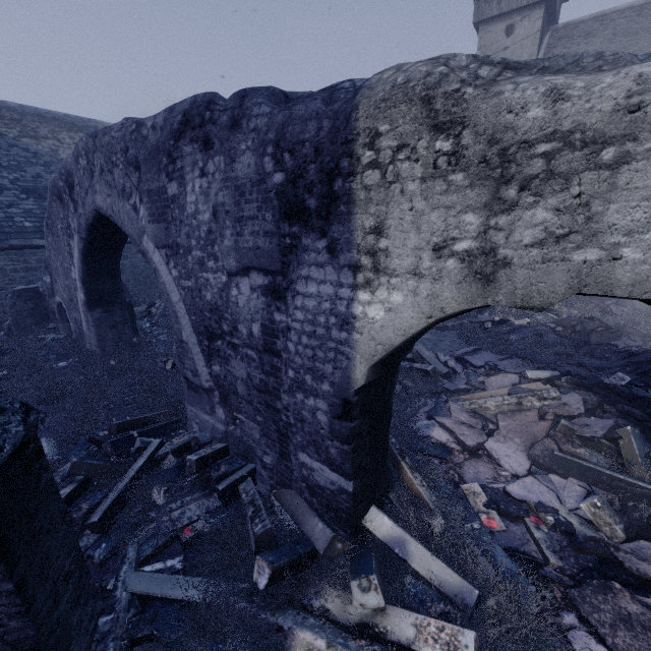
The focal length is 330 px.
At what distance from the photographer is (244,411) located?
13.7 ft

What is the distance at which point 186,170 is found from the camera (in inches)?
142

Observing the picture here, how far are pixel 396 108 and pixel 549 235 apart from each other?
1174 mm

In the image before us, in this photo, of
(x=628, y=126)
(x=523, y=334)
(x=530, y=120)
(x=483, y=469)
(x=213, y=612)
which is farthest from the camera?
(x=523, y=334)

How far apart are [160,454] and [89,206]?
15.3 ft

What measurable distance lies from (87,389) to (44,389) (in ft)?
3.83

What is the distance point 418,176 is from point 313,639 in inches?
132

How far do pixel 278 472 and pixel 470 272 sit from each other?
3.22m

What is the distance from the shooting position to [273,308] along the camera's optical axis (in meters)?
3.20

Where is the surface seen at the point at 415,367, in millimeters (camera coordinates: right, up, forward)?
(1931, -905, 6980)

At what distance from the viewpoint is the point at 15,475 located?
2090 millimetres

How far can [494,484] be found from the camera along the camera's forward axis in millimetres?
4324

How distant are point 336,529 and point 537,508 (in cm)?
250

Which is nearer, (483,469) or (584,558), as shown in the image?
(584,558)

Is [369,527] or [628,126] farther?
[369,527]

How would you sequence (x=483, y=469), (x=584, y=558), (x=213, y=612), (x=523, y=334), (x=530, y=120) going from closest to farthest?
(x=530, y=120), (x=213, y=612), (x=584, y=558), (x=483, y=469), (x=523, y=334)

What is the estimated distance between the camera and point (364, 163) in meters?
2.20

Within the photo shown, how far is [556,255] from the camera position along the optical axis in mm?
1629

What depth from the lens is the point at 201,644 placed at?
2.61 metres

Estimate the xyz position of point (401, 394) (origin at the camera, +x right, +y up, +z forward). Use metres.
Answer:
(1.43, -1.30, 6.14)

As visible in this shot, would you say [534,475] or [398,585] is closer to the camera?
[398,585]

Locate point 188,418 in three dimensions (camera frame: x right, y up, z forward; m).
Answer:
(-2.17, -1.48, 5.17)

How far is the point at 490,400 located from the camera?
572 centimetres
